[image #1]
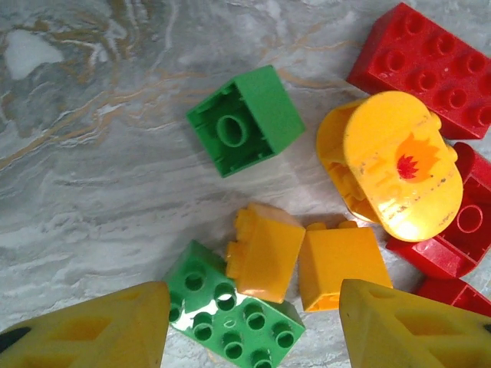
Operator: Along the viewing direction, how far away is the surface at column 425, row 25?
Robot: 12.2 centimetres
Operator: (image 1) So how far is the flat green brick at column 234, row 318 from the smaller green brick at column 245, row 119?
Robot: 8.3 centimetres
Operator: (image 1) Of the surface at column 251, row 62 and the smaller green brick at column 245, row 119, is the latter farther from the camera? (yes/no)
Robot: no
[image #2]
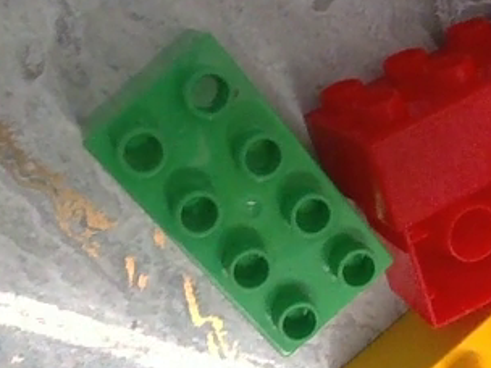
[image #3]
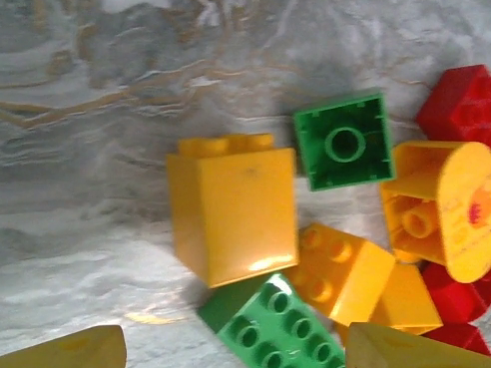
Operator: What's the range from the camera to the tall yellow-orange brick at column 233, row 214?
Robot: 11.4 centimetres
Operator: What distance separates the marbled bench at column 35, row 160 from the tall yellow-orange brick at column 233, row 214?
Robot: 6.2 centimetres
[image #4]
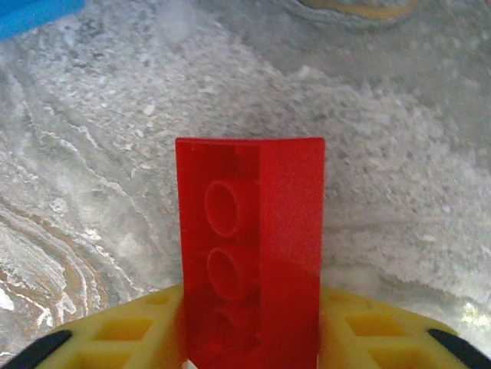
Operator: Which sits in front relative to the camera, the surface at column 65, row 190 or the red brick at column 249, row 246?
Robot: the red brick at column 249, row 246
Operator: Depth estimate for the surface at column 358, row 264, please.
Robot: 8.9 centimetres
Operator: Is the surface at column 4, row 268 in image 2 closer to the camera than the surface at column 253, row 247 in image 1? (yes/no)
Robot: no
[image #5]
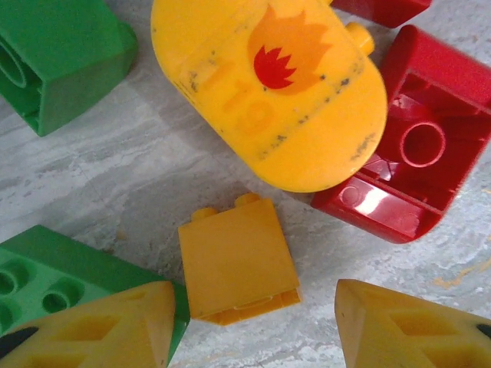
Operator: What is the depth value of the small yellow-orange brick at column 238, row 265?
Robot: 8.7 centimetres
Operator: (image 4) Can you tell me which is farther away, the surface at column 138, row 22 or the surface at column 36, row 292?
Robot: the surface at column 36, row 292
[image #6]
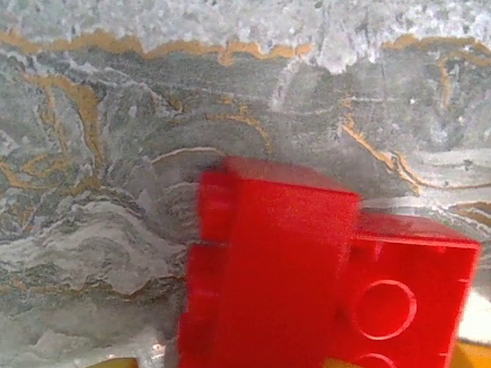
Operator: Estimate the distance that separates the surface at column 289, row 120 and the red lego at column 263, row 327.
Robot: 4.7 centimetres
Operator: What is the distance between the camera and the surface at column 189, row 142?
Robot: 9.5 centimetres
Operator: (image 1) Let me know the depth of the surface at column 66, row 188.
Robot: 13.1 centimetres
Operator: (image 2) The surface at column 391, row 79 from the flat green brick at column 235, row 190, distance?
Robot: 4.3 centimetres
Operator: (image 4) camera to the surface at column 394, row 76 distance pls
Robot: 7.8 centimetres
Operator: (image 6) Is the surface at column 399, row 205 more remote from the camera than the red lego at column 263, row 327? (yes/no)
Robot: yes
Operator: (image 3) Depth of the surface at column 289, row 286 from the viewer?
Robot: 14.2 centimetres
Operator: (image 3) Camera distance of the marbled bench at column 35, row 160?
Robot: 11.6 centimetres
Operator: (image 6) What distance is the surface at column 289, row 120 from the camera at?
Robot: 9.9 centimetres
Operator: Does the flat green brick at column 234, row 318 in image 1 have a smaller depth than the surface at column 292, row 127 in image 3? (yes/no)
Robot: yes
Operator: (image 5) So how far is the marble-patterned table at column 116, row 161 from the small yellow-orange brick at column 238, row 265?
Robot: 5.6 centimetres
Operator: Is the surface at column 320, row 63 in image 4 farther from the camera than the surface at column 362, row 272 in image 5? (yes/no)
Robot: no
